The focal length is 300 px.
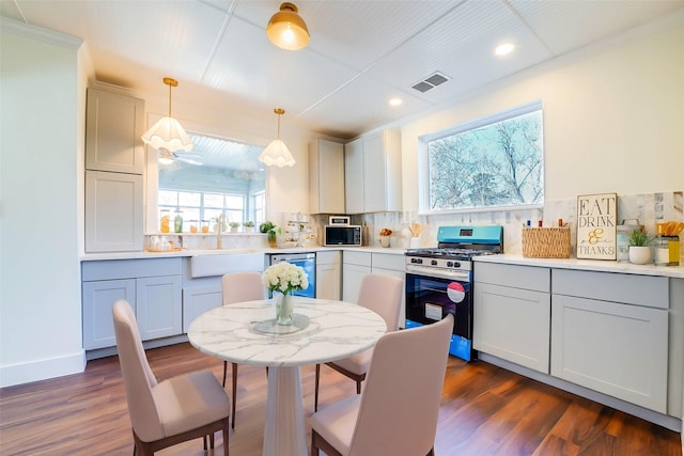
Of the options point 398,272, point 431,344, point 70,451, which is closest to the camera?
point 431,344

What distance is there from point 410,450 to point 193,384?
0.97 metres

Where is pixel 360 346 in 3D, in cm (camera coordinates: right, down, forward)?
(7, 44, 110)

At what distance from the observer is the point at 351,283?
149 inches

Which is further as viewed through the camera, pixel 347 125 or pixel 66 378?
pixel 347 125

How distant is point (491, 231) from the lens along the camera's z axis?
292 centimetres

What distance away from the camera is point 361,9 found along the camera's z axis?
76.1 inches

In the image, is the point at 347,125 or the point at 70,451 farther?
the point at 347,125

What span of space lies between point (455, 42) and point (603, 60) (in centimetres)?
113

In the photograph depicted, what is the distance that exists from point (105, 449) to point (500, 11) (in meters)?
3.43

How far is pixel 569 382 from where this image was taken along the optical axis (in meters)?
2.08

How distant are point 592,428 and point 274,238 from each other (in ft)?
11.1

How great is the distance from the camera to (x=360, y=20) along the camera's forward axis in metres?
2.04

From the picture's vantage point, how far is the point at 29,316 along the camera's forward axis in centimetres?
220

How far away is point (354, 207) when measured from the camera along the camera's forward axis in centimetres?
425

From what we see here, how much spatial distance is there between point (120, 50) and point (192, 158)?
1533 mm

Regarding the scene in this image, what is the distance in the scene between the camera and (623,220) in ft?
7.03

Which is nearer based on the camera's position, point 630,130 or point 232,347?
point 232,347

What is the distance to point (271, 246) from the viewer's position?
13.1 ft

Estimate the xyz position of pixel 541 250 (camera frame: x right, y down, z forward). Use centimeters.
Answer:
(160, 18, 238)

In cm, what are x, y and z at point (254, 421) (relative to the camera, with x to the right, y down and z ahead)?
(-52, 115, 176)

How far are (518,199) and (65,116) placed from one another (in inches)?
155

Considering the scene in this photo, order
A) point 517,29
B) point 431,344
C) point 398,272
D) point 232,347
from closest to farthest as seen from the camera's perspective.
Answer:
point 431,344 → point 232,347 → point 517,29 → point 398,272
